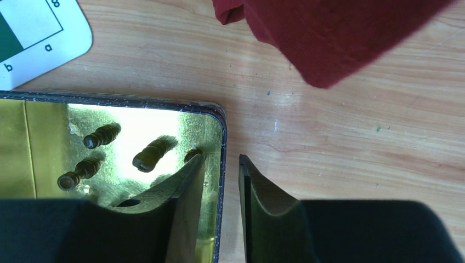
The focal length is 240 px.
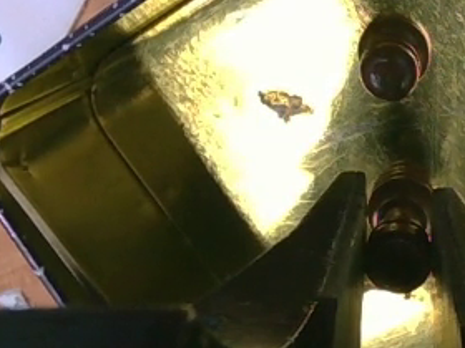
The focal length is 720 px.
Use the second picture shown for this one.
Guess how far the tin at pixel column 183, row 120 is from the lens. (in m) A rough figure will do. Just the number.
0.17
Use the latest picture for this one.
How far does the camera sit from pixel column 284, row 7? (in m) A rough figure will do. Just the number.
0.15
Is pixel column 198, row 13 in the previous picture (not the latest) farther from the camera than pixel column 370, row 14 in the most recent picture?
yes
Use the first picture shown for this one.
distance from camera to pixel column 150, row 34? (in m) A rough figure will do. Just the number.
0.19
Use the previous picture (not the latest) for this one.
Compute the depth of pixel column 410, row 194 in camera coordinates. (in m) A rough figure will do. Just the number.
0.22
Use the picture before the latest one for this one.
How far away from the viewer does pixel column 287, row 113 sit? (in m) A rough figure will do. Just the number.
0.20
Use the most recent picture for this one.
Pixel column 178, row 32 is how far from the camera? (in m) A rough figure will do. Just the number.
0.16
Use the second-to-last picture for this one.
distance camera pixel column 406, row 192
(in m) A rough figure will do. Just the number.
0.22
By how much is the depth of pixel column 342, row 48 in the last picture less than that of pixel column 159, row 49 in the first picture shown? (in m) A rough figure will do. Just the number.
0.04
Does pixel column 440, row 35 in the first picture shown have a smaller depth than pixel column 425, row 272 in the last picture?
no
